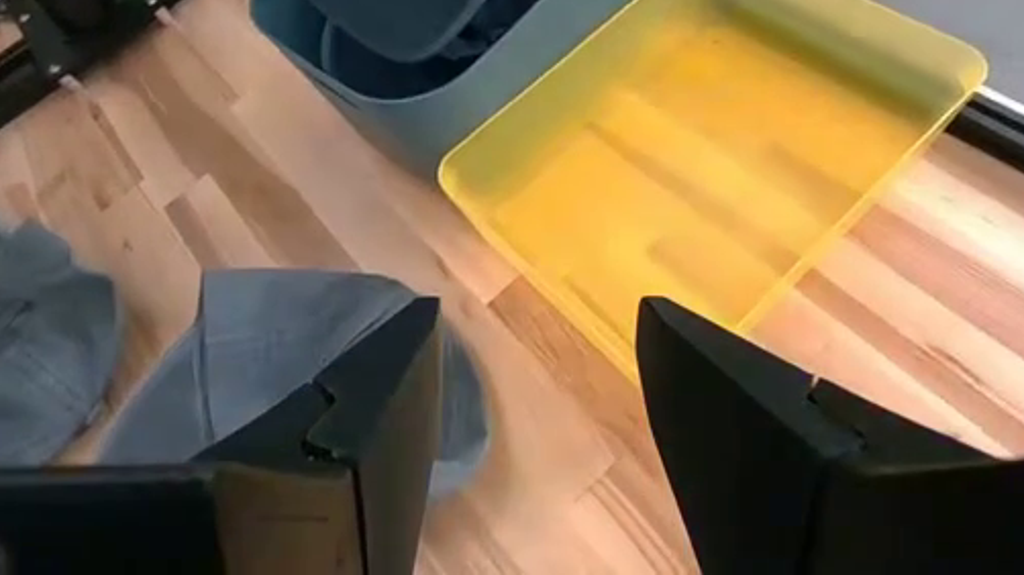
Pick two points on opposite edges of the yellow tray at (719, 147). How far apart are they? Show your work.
Actual span ~ 18.9 cm
Opposite edges: (610, 20), (829, 245)
Span in pixels = sqrt((829 - 610)**2 + (245 - 20)**2) = 314 px
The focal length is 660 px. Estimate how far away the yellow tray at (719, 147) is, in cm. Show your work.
Distance from the camera = focal length * actual span / span in pixels = 660 * 18.9 / 314 = 39.7 cm
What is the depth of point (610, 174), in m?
0.44
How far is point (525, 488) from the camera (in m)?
0.36
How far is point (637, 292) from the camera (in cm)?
39.5
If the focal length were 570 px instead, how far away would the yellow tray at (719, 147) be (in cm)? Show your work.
Distance from the camera = focal length * actual span / span in pixels = 570 * 18.9 / 314 = 34.3 cm
